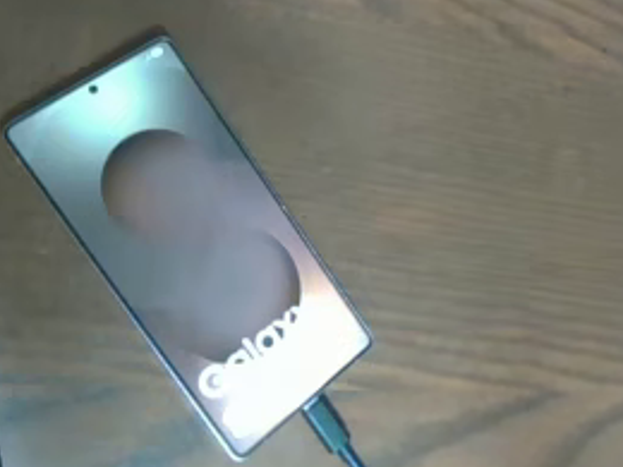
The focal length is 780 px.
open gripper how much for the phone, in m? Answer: 0.077 m
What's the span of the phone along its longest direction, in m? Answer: 0.163 m
